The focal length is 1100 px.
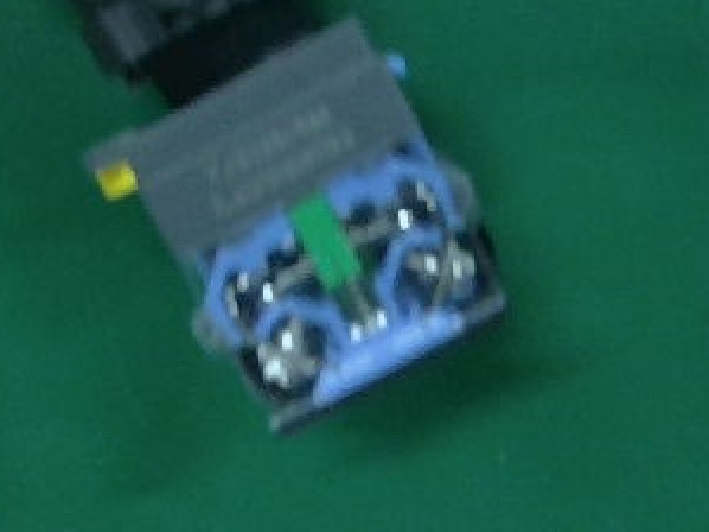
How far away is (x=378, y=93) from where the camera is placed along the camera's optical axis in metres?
0.138

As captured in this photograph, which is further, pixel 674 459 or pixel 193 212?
pixel 674 459

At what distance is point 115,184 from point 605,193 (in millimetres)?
68

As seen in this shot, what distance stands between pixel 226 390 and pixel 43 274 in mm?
30

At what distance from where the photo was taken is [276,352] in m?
0.139

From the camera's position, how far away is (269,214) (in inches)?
5.45

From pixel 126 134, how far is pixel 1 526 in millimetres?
59

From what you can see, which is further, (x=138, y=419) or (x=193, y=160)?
(x=138, y=419)

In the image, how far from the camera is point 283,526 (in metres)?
0.162

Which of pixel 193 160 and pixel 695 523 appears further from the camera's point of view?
pixel 695 523

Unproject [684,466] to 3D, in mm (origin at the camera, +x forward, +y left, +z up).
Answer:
(161, -47, -29)

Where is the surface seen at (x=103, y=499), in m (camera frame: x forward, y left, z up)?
(0.160, 0.036, -0.033)

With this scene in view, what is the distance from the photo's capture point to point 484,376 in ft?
0.522

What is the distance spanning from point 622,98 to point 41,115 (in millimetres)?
81

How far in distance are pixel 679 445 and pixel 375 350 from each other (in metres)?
0.051

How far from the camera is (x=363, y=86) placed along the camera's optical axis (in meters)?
0.138

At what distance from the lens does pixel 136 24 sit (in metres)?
0.134

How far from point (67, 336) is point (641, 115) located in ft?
0.284

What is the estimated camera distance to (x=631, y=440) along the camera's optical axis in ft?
0.527

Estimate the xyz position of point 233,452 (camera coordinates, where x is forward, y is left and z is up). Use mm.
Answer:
(160, 17, -26)

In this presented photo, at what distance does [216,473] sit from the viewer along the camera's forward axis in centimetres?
16.0
